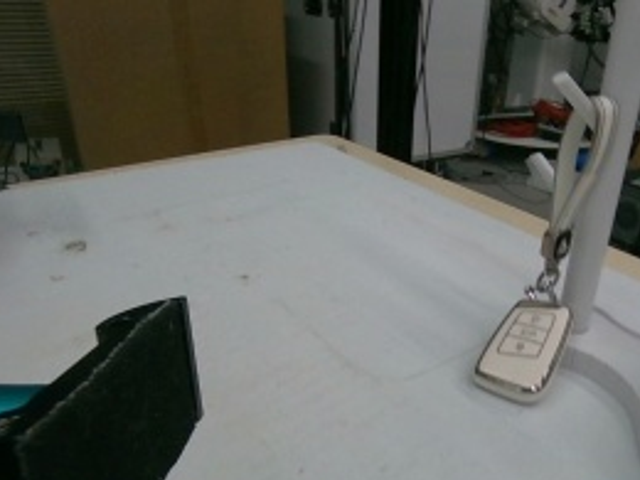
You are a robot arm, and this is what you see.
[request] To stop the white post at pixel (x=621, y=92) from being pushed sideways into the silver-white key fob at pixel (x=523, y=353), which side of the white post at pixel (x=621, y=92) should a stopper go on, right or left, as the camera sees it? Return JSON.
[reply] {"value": "left"}
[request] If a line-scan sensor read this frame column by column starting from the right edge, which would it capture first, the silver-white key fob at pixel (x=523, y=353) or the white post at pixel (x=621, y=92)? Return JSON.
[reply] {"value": "the white post"}
